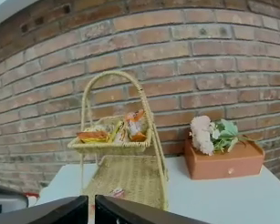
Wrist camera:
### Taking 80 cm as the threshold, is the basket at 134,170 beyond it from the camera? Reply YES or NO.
NO

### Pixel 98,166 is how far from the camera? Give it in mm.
~430 mm

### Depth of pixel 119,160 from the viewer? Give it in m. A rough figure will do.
~0.48 m

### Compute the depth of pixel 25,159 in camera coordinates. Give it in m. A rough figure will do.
~0.51 m

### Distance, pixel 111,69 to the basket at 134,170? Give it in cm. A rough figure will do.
~36 cm

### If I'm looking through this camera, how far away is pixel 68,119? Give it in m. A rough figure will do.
~0.49 m

